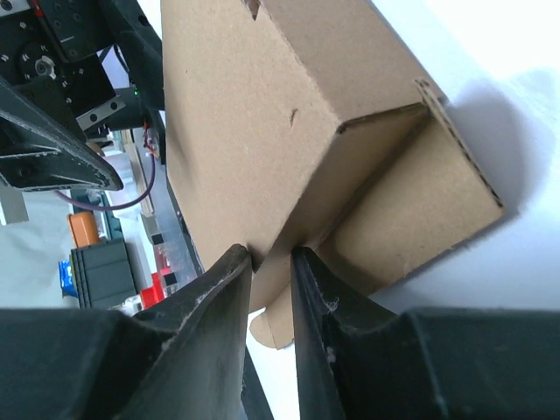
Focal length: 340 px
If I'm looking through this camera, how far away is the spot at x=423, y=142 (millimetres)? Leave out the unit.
85
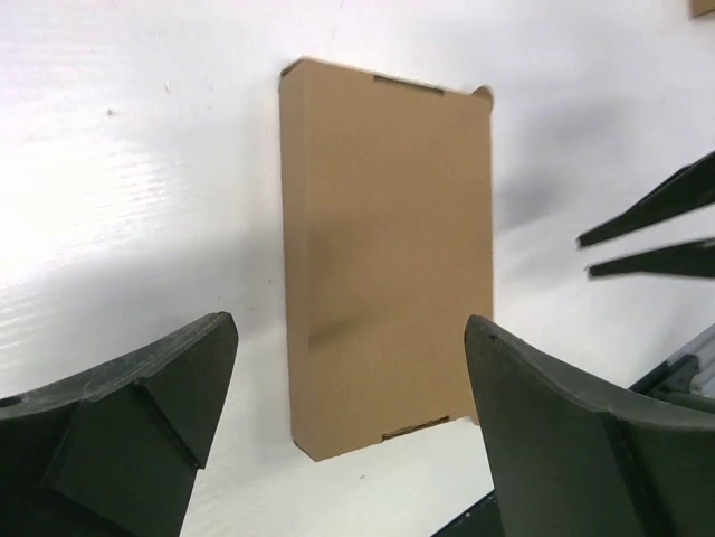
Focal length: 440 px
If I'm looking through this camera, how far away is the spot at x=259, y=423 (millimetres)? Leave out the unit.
238
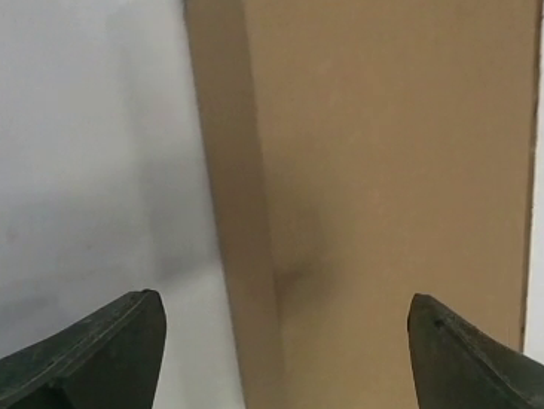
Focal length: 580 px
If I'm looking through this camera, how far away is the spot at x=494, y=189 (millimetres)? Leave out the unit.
219
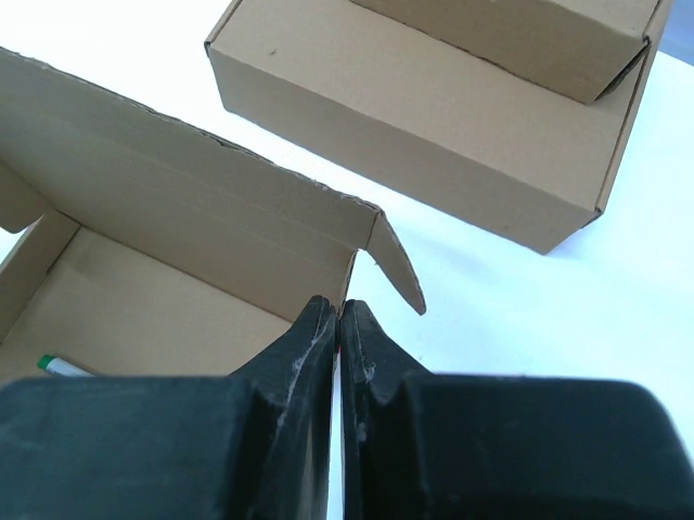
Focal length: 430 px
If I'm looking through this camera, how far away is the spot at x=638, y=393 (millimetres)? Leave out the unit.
34
